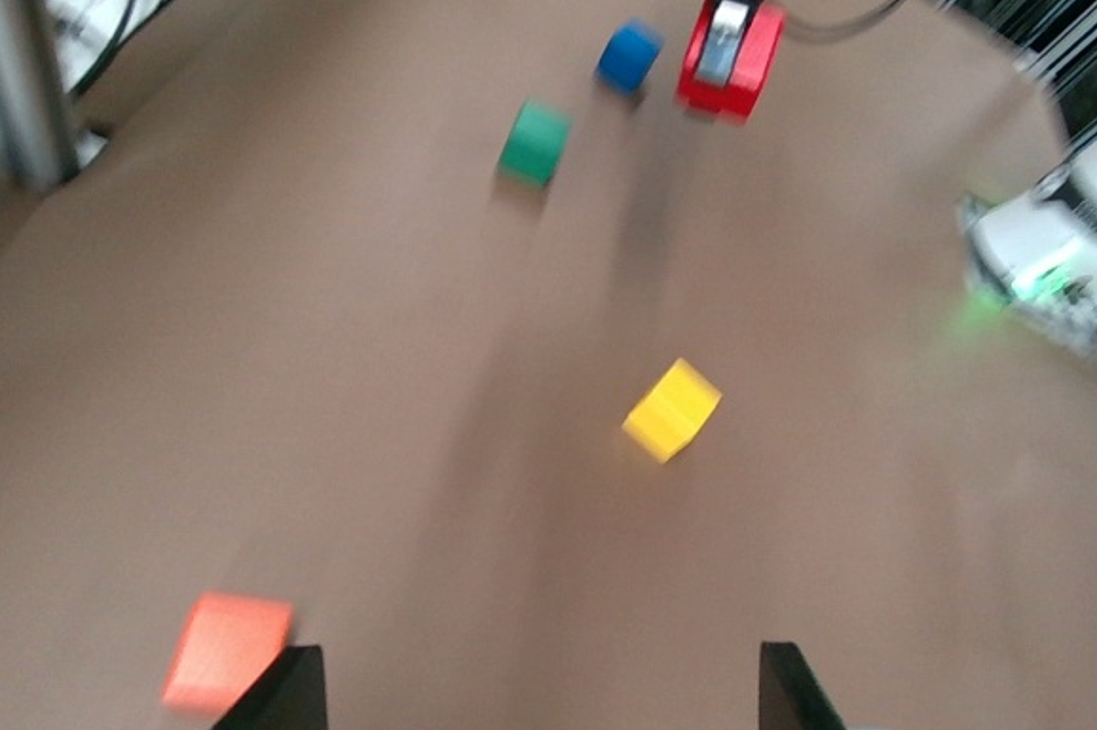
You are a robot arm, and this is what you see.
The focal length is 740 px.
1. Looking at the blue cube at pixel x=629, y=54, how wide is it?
around 5.5 cm
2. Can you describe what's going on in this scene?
Several colourful blocks are scattered across a brownish surface, seen from above between two dark gripper fingertips. A red device with a cable sits near the top, and a pale device with a glowing light is at the right. The picture is a little blurred, as if the camera was moving.
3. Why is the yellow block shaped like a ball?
It's not a ball; it's a cube.
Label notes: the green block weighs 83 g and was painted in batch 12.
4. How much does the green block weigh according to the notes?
83 g
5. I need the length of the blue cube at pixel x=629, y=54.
around 7.9 cm
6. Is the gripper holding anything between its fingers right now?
No, the fingers are apart with nothing held between them.
